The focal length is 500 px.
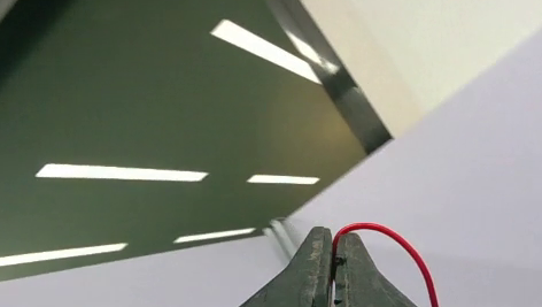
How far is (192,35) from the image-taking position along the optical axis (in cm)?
108.8

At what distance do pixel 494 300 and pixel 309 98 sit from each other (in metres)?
0.48

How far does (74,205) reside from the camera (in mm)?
1279

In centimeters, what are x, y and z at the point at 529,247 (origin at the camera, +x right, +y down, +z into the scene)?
(35.7, 13.0, 63.8)

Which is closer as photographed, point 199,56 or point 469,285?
point 469,285

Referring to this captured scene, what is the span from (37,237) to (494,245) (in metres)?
1.14

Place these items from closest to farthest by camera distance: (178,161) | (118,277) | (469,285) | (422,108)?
1. (118,277)
2. (469,285)
3. (422,108)
4. (178,161)

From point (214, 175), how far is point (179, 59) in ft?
0.86

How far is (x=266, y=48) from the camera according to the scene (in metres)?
0.99

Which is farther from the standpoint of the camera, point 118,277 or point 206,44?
point 206,44

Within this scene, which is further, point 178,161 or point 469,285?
point 178,161

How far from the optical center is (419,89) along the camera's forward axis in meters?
0.79

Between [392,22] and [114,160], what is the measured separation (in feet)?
2.37

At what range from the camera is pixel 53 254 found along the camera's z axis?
1.31 m

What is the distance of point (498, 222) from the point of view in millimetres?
663

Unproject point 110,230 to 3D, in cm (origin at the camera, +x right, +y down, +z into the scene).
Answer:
(-37.2, 18.3, 122.2)

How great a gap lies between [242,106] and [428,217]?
1.512 feet

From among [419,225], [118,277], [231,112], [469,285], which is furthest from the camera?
[231,112]

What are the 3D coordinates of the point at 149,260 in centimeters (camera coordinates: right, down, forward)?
(-13.5, 12.1, 57.9)

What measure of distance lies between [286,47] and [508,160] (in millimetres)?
478

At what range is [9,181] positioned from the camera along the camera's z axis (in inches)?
54.87

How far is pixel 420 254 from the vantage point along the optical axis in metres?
0.72

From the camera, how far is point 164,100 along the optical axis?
1.13m
